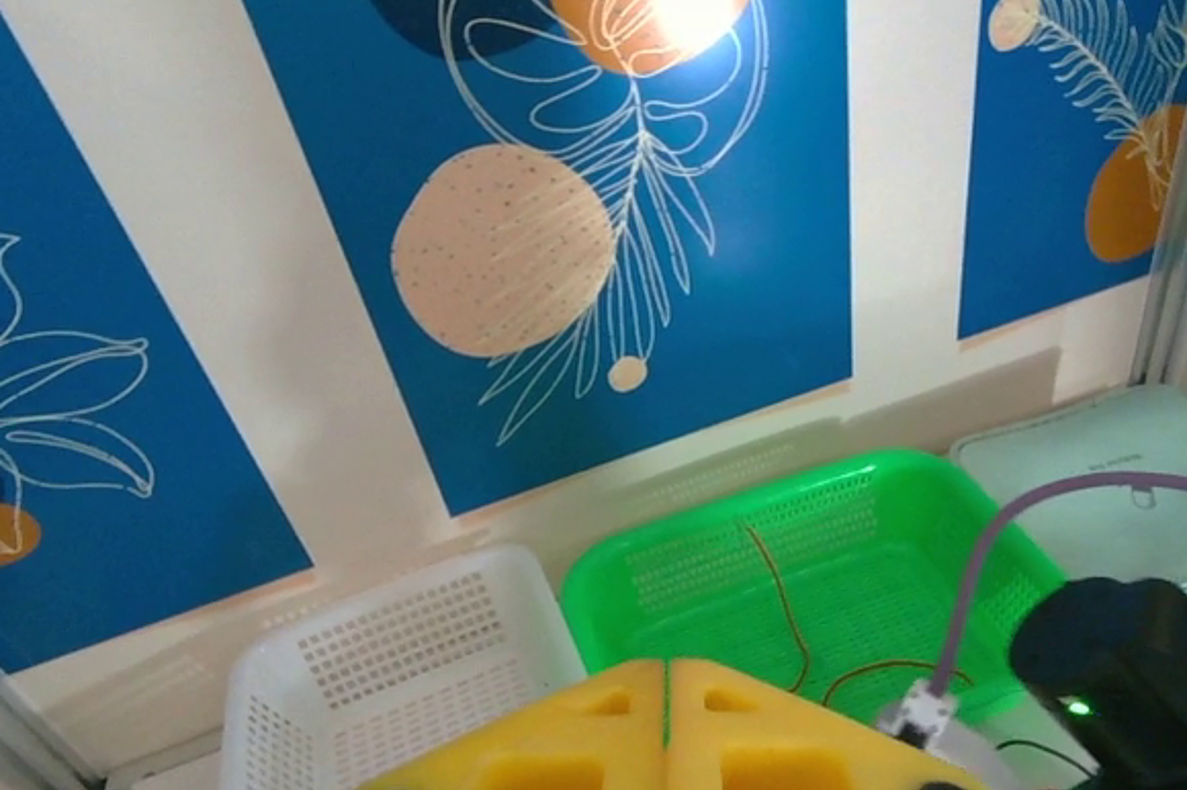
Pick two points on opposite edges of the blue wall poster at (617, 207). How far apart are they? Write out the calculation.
Real size ≈ 42.2 cm
Edges: (330, 214), (848, 203)
Apparent size = √((848 - 330)² + (214 - 203)²) = 518 px
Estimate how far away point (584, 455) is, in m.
0.747
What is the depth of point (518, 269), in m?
0.632
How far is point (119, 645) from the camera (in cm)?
67.8
